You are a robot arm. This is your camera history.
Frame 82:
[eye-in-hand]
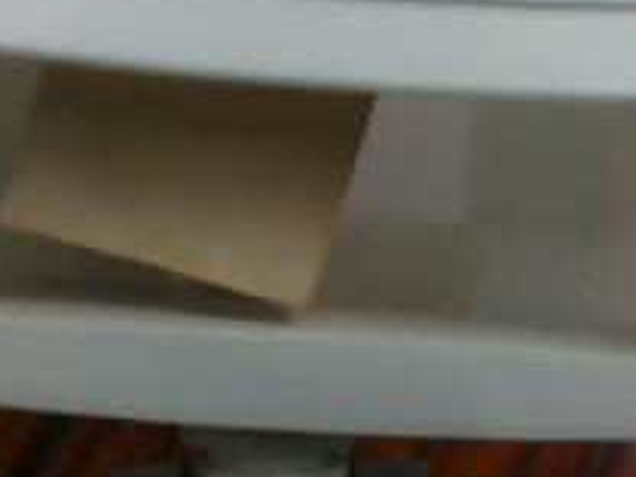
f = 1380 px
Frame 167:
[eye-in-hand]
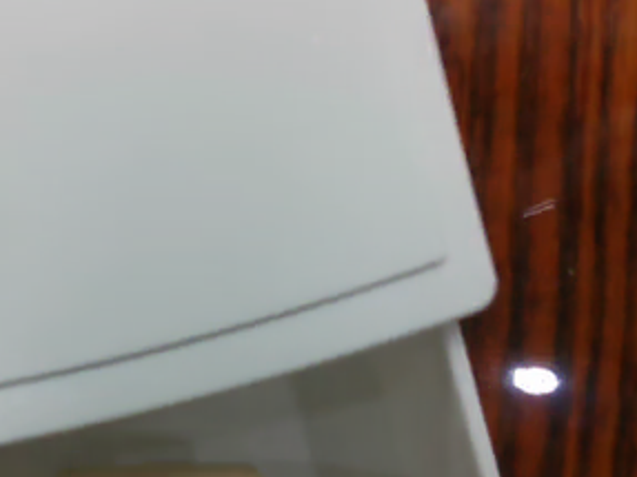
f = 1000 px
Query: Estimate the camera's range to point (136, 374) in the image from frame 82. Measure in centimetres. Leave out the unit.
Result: 18.0
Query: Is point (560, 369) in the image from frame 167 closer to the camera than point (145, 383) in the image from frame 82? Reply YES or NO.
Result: NO
